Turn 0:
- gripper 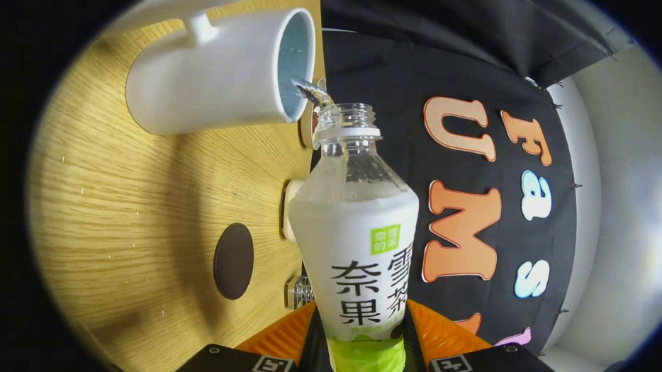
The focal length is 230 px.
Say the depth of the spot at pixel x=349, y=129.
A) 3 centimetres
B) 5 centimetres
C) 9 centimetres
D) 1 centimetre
C
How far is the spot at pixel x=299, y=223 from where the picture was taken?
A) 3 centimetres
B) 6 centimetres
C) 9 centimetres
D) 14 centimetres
C
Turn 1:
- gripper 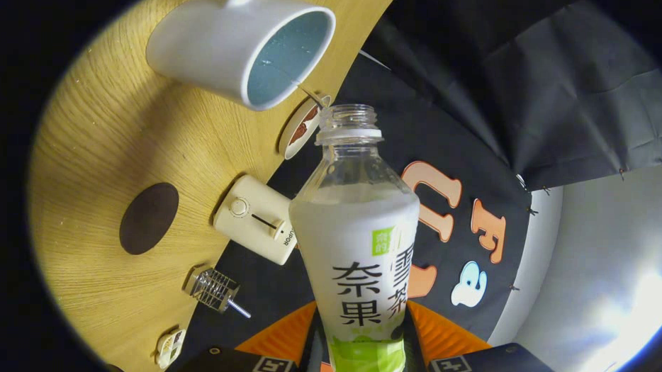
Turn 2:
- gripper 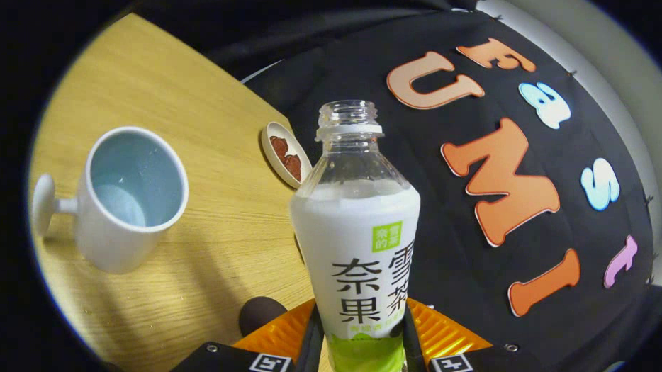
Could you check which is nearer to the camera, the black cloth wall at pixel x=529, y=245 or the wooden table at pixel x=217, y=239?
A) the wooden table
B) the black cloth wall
A
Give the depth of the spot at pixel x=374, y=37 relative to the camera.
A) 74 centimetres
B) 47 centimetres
A
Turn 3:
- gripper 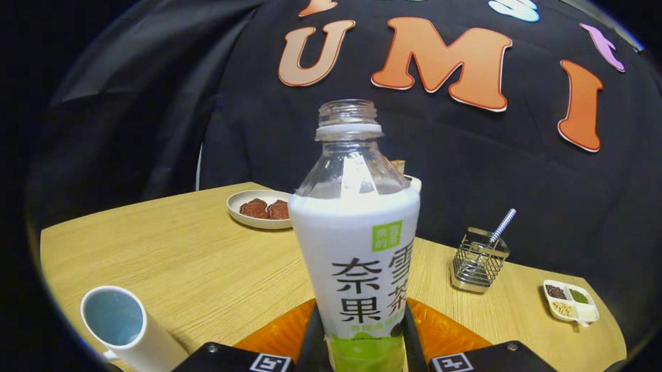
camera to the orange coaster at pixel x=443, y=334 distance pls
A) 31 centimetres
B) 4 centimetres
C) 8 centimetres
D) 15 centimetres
C
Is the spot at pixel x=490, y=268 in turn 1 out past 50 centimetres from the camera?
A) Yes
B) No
A
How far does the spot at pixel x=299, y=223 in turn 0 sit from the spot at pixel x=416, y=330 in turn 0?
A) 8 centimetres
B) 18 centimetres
A
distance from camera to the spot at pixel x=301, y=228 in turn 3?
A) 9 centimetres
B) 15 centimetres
A
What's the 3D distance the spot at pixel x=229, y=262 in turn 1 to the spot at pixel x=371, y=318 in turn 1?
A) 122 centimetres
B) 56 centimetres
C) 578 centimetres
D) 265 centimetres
B
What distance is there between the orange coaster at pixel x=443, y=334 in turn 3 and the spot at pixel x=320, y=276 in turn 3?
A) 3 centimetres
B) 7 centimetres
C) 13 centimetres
B
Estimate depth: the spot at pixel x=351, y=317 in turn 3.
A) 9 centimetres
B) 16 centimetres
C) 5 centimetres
A
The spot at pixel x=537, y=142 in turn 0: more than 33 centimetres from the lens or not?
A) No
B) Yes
B
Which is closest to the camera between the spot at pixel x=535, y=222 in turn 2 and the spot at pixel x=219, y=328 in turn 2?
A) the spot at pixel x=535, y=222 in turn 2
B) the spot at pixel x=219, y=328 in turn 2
B
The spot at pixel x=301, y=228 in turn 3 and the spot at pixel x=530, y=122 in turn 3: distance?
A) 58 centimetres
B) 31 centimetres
A
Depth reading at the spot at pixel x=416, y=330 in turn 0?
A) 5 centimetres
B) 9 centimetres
B
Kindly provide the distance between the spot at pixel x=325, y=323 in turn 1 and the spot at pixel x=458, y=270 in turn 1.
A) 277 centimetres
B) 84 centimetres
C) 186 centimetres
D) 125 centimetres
B
